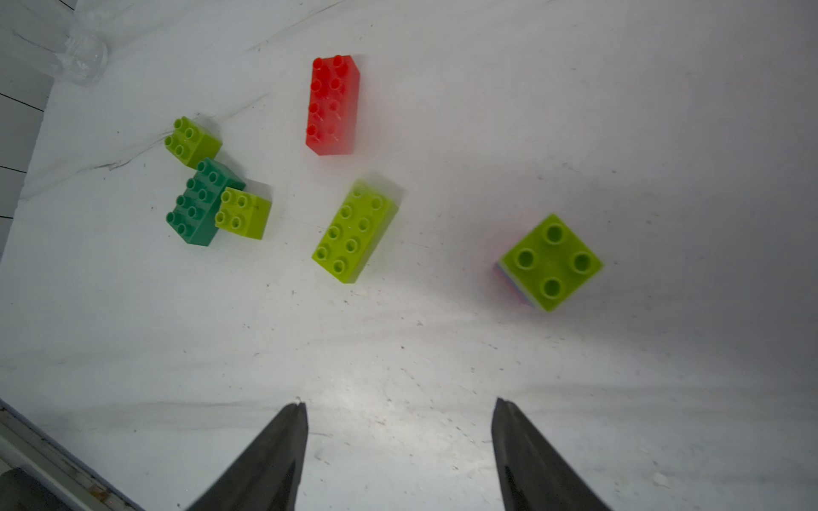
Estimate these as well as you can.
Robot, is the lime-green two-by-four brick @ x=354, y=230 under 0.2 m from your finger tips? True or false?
True.
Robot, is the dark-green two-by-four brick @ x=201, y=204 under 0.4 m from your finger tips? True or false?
True.
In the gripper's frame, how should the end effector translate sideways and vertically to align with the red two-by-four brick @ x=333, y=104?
Left by 0.050 m, then up by 0.086 m.
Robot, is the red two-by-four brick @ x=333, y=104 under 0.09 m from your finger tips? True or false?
False.
